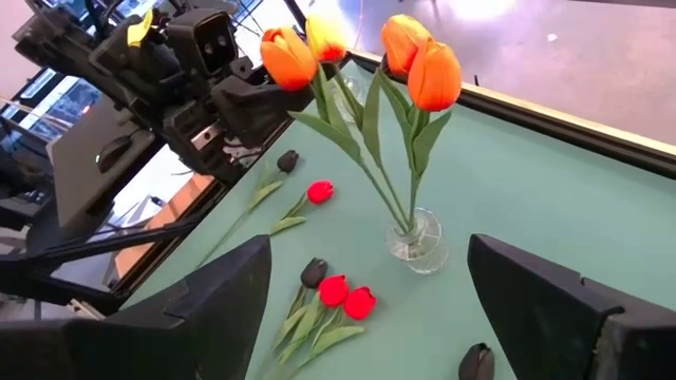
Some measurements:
1. With the camera looking straight north, which compass direction, west or east, leads from the red tulip seen at (334, 288) toward the dark tulip seen at (477, 364)?
A) east
B) west
A
2. Looking from the camera, should the label 'the red tulip seen at (334, 288) is on the right of the dark tulip seen at (477, 364)' be rejected?
A) no
B) yes
B
3. An arm moving in from the image's left side grabs the first object it reaches horizontally. Which is it, the yellow-and-red tulip seen at (435, 77) or the orange tulip seen at (289, 62)?
A) the orange tulip
B) the yellow-and-red tulip
A
4. If the camera's near clipping plane were pushed steadily outward, which of the yellow-and-red tulip seen at (435, 77) or the red tulip seen at (334, 288) would get clipped first?
A) the yellow-and-red tulip
B) the red tulip
A
5. If a radar at the camera scanned the scene, which of the red tulip seen at (334, 288) or the yellow-and-red tulip seen at (435, 77) would give the shorter echo delay?
A) the yellow-and-red tulip
B) the red tulip
A
6. After a 90-degree counterclockwise rotation of the image, is the orange tulip seen at (289, 62) positioned below or above the yellow-and-red tulip seen at (435, 77)?
A) below
B) above
A
